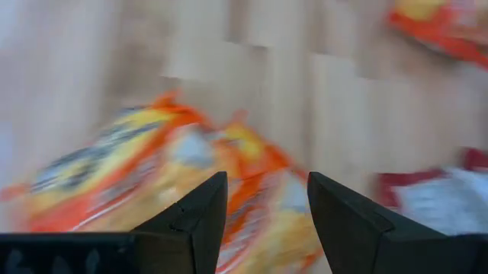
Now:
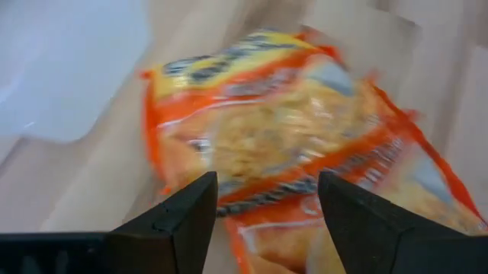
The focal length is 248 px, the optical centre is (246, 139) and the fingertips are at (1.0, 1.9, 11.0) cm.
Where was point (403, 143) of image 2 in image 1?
[272, 179]
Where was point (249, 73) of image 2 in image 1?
[116, 173]
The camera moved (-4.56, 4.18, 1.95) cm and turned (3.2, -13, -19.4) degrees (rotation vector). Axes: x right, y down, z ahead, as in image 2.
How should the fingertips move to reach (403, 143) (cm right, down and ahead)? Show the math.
Match in image 1: (272, 179)
Lens distortion: small
Without the rotation = (272, 179) rotated by (-3.2, 13, 19.4) degrees = (312, 212)
Parallax in x = 312 - 403 = -91 px
Pixels from centre = 312 - 246 = 66 px
Depth = (focal length * move right - pixels from centre * move ahead) / parallax = (248 * (-4.56) - 66 * 1.95) / (-91) = (-1130.88 - 128.7) / (-91) = -1259.58 / (-91) = 13.8 cm
Right of the camera: about 8.9 cm
Down from the camera: about 0.2 cm
From the fingertips = (right, down, depth) - fingertips = (8.9, 0.2, 13.8) - (1.0, 1.9, 11.0) = (7.9, -1.7, 2.8) cm
Between the fingers? no
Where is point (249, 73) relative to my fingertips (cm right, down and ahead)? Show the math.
Match in image 1: (116, 173)
Lens distortion: small
Without the rotation = (116, 173) rotated by (-3.2, 13, 19.4) degrees = (174, 151)
Parallax in y = 151 - 73 = 78 px
Pixels from centre = 151 - 139 = 12 px
Depth = (focal length * move down - pixels from centre * move ahead) / parallax = (248 * 4.18 - 12 * 1.95) / 78 = (1036.64 - 23.4) / 78 = 1013.24 / 78 = 13.0 cm
Right of the camera = (x - centre x) * depth / focal length = (249 - 246) * 13.0 / 248 = 0.2 cm
Down from the camera = (y - centre y) * depth / focal length = (73 - 139) * 13.0 / 248 = -3.5 cm
From the fingertips = (right, down, depth) - fingertips = (0.2, -3.5, 13.0) - (1.0, 1.9, 11.0) = (-0.8, -5.4, 2.0) cm
Between the fingers? no
